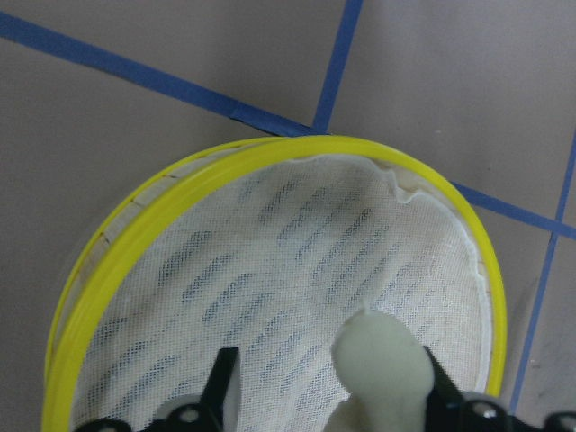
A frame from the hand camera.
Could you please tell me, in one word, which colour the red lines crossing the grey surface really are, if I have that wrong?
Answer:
Blue
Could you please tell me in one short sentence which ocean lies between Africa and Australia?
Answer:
The Indian Ocean lies between Africa and Australia.
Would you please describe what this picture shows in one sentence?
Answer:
A blurry, pale rounded object is near the black gripper fingers, above a round yellow-rimmed item with a white textured lining, on a grey surface crossed by blue lines.
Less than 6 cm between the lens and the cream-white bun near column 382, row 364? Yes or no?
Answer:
No.
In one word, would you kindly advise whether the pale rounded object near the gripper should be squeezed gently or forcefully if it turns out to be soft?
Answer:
Gently
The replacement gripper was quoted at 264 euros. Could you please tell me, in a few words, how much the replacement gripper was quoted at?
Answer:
264 euros
